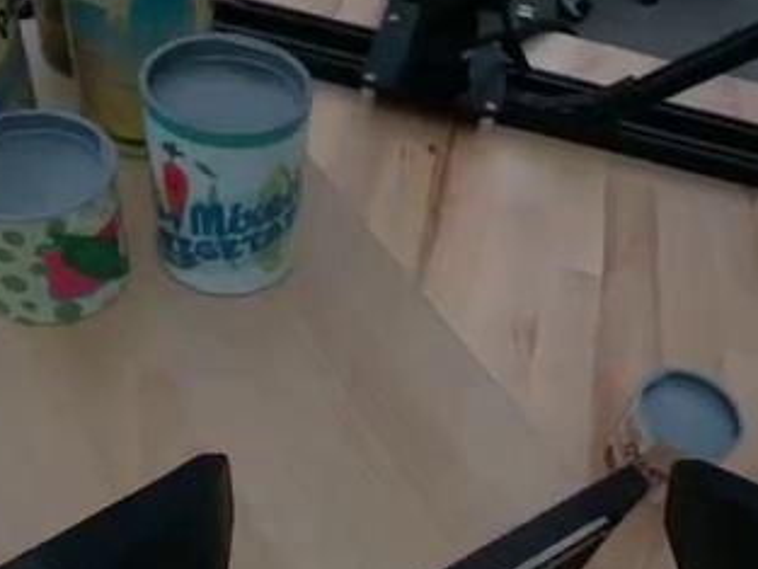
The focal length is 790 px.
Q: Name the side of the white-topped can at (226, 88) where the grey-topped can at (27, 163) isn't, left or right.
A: right
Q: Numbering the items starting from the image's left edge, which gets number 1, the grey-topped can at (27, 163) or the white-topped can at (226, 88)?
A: the grey-topped can
